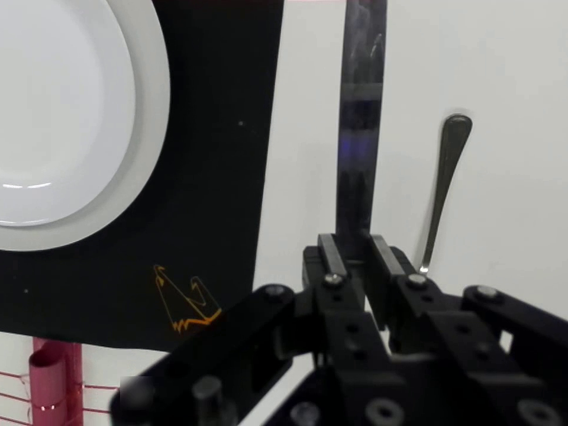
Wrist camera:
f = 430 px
How far apart, point to point, are the spot at pixel (388, 129) and the fork seen at (445, 170), in inches? -> 2.0 in.
The spot at pixel (404, 59) nearer to the lens than the spot at pixel (71, 300)? (Y/N) -> Y.
What's the length of the vector from the placemat seen at (222, 148) to the spot at pixel (508, 406), in inches? -> 10.1 in.
What is the distance between the camera and the fork seen at (445, 170), in inches? -> 12.1 in.
What distance separates the spot at pixel (508, 406) from the camera, in inches? -> 3.0 in.
From the camera, how far is the placemat seen at (222, 148), in inches? -> 12.0 in.
Need depth of the spot at pixel (283, 124) from the camera. Report lengths in inches. -> 11.8 in.
Depth reading at the spot at pixel (391, 123), in inches? -> 11.7 in.
